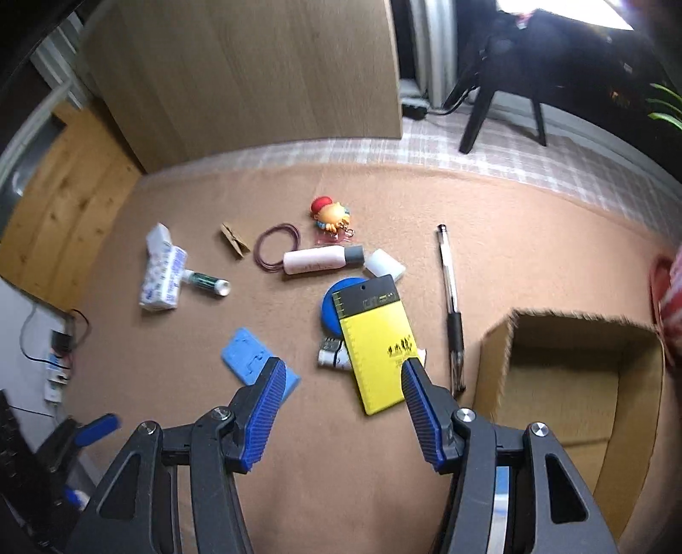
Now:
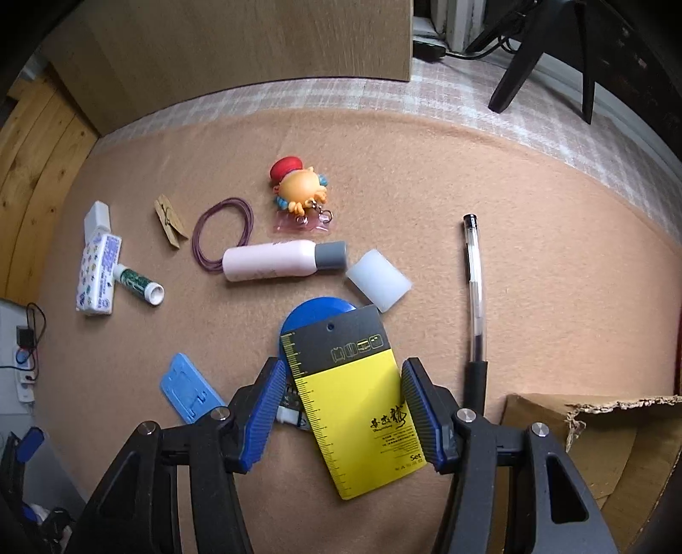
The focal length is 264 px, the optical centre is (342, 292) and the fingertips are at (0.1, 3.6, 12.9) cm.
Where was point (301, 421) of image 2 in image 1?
[336, 359]
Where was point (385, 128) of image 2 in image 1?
[385, 175]
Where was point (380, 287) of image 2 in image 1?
[385, 270]
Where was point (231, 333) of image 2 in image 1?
[285, 309]
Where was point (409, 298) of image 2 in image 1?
[405, 278]
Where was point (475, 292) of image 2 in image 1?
[447, 272]
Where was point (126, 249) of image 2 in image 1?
[191, 259]
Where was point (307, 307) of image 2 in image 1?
[340, 284]
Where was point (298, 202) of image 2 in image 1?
[332, 223]
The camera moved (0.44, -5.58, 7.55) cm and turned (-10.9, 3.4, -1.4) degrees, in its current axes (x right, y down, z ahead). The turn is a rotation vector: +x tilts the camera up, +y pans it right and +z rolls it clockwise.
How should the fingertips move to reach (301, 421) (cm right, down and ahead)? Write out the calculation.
In image 1: (336, 359)
Lens distortion: too large to triangulate
Depth by eye ≈ 12.8 cm
Right of the camera ≈ -2.2 cm
Down from the camera ≈ 6.9 cm
From the fingertips = (right, down, depth) - fingertips = (-2.2, 6.9, 12.8) - (0.1, 3.6, 12.9) = (-2.3, 3.3, -0.1) cm
Would the fingertips close on that exact spot? no
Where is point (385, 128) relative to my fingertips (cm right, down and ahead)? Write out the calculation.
In image 1: (385, 175)
Lens distortion: too large to triangulate
Depth by eye ≈ 16.3 cm
Right of the camera ≈ 3.1 cm
Down from the camera ≈ -11.9 cm
From the fingertips = (right, down, depth) - fingertips = (3.1, -11.9, 16.3) - (0.1, 3.6, 12.9) = (3.0, -15.5, 3.4) cm
Would the fingertips close on that exact spot? no
